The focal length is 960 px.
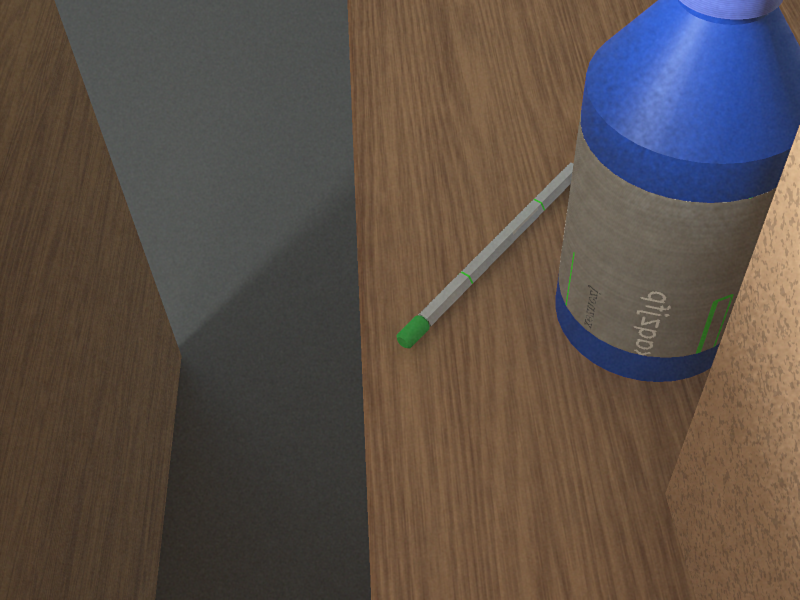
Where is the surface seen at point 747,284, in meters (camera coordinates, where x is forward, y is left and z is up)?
(0.231, -0.084, 0.004)

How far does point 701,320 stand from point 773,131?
0.251ft

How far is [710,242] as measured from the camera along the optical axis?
0.289m

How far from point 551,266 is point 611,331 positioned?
5.7 cm

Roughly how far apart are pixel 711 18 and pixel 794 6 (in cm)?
27.1

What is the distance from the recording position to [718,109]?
261 millimetres

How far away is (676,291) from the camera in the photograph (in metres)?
0.306

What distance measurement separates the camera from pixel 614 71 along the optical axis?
0.277 metres

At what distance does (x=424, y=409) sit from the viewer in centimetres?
34.1

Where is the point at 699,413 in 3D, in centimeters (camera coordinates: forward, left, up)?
(27.5, -8.6, -3.2)

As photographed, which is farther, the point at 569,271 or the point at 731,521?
the point at 569,271

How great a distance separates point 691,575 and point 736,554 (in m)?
0.044

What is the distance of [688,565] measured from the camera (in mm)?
299

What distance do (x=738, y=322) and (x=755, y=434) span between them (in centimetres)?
2.8

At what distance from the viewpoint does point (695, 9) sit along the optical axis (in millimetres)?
254

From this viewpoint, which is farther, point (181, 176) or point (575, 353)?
point (181, 176)

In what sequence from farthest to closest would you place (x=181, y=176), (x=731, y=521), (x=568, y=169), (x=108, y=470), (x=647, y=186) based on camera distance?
(x=181, y=176), (x=108, y=470), (x=568, y=169), (x=647, y=186), (x=731, y=521)

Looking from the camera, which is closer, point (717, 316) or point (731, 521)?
point (731, 521)

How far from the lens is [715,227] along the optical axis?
28.4 cm

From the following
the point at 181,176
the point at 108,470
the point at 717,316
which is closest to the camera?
the point at 717,316

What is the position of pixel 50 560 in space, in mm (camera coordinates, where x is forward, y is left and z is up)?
(814, 296, -221)

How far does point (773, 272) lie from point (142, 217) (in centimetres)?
142.6

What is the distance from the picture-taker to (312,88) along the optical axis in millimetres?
1741
